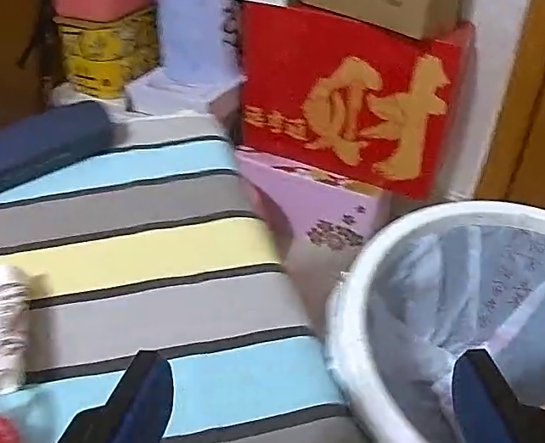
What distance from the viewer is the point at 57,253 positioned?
30.7cm

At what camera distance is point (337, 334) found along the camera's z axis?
0.264 m

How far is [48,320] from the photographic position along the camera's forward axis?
0.874ft

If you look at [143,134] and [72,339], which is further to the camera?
[143,134]

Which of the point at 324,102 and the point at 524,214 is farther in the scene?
the point at 324,102

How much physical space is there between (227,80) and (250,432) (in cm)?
85.1

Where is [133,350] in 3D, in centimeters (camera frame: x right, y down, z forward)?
(-7.1, 6.6, 25.5)

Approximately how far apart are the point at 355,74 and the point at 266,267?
24.57 inches

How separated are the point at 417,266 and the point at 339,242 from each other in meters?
0.688

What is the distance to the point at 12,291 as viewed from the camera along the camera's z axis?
0.251 metres

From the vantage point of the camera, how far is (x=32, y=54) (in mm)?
1017

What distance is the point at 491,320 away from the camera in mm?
398

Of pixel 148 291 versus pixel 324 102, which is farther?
pixel 324 102

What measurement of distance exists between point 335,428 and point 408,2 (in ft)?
2.186

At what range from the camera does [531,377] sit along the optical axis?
371mm

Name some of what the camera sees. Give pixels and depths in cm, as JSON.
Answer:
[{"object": "small white bottle", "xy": [1, 332], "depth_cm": 22.7}, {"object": "striped cloth", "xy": [154, 255], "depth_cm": 30.9}, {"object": "bin", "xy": [391, 442], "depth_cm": 21.5}, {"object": "dark blue case", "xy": [26, 149], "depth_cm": 35.8}]

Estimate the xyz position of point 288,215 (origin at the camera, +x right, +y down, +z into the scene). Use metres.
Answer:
(0.031, -0.013, 1.048)

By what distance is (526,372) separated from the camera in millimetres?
375
